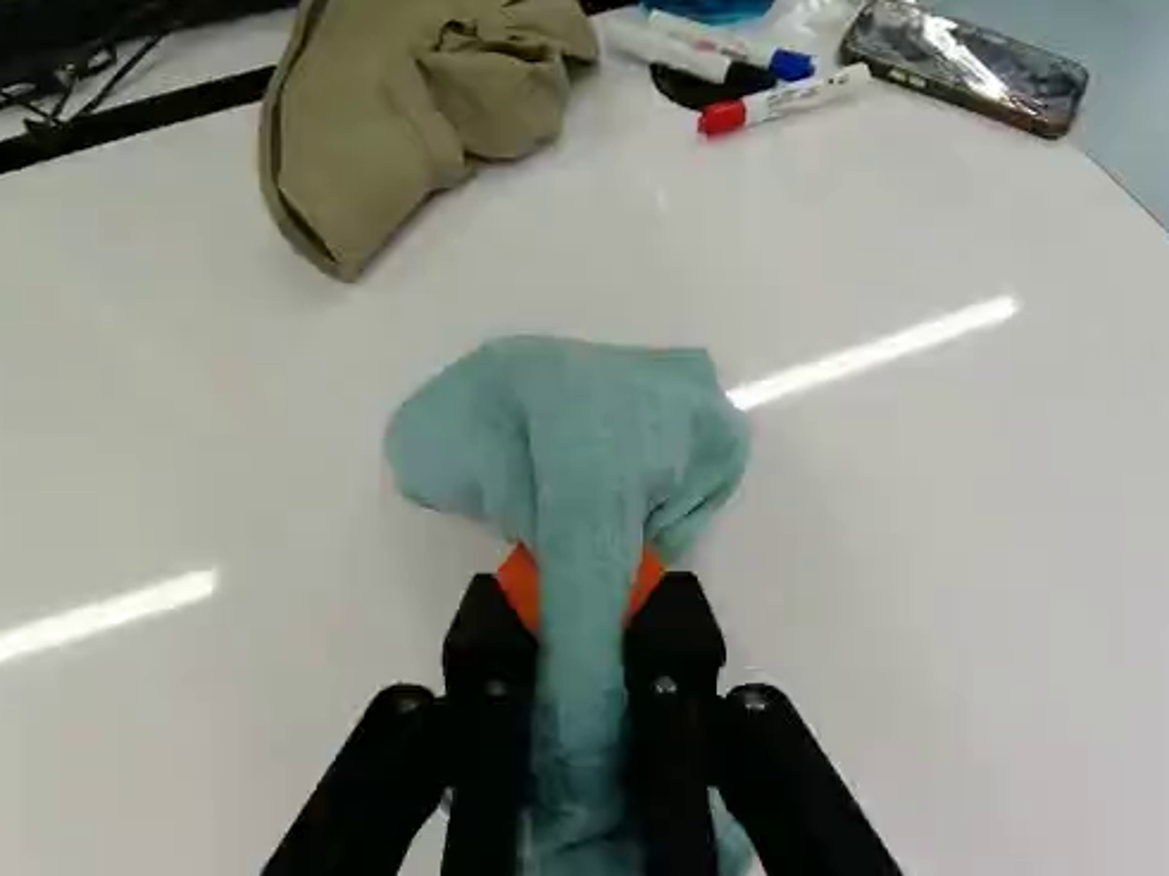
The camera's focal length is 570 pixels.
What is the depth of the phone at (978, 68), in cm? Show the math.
Physical span: about 16.0 cm
Edge pixels: (853, 23), (1076, 105)
Span in the image = sqrt((1076 - 853)^2 + (105 - 23)^2) = 238 px
Depth = focal length * physical span / span in the image = 570 * 16.0 / 238 = 38.3 cm
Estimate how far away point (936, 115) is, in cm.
38.1
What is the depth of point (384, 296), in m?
0.322
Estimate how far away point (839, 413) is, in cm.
29.0
